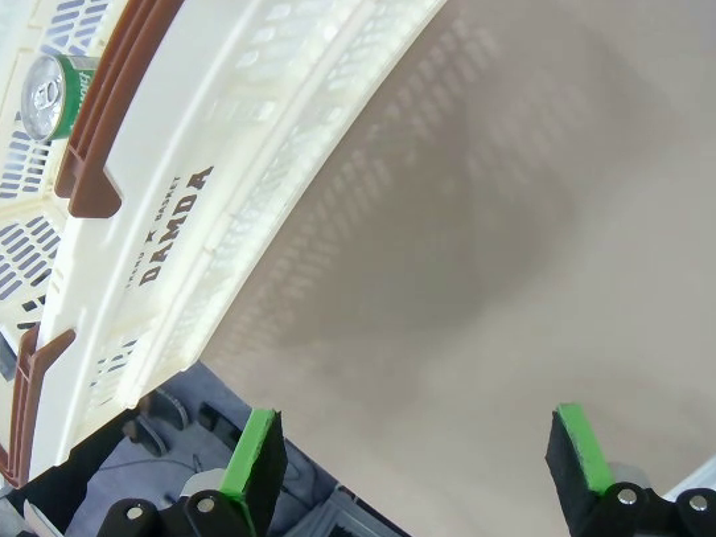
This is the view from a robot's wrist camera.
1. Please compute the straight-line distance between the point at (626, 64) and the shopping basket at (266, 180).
Looks like 22.4 cm.
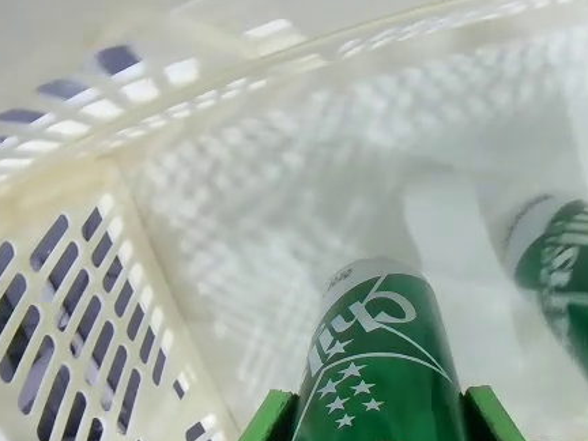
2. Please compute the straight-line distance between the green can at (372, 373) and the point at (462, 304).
Looks like 12.4 cm.
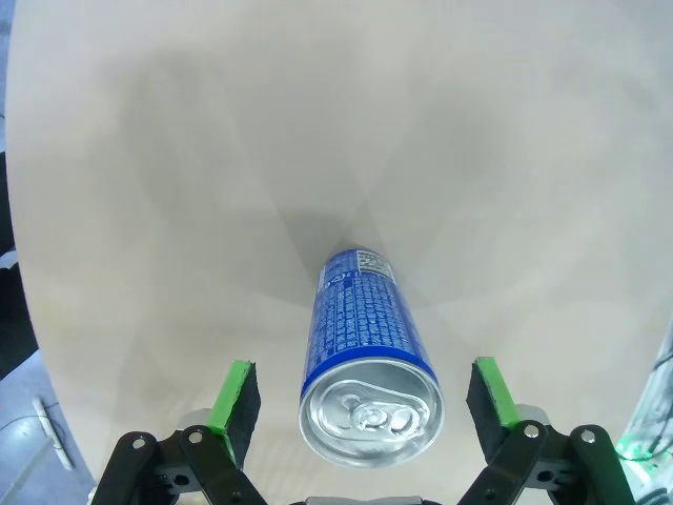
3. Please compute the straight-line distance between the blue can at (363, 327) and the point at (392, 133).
Looks like 13.2 cm.
